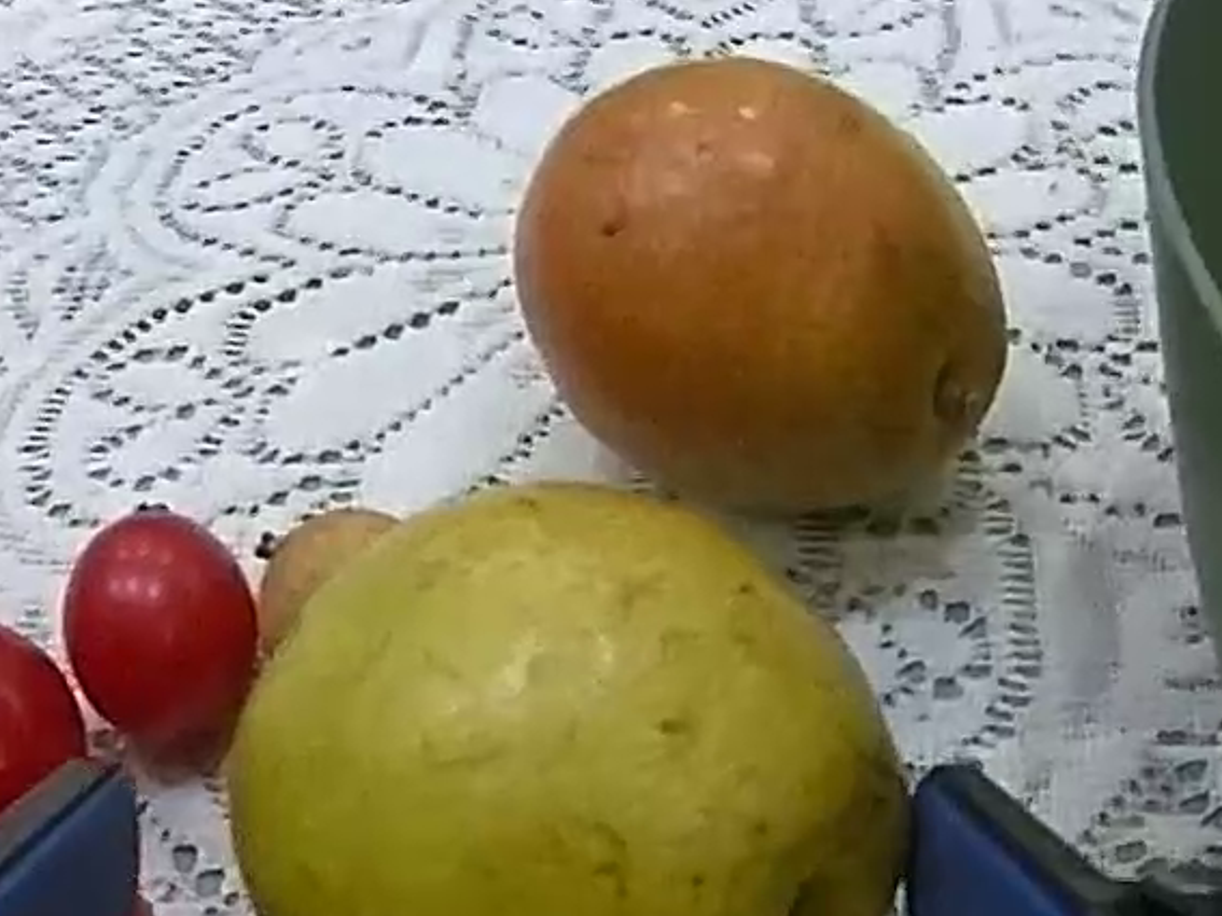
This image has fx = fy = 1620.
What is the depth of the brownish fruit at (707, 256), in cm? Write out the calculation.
Physical size ≈ 6.8 cm
Edges: (549, 151), (974, 434)
Size in pixels = √((974 - 549)² + (434 - 151)²) = 511 px
Depth = focal length · physical size / size in pixels = 1620 · 6.8 / 511 = 21.6 cm
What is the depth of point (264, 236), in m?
0.30
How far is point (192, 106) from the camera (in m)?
0.35
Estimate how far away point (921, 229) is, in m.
0.20
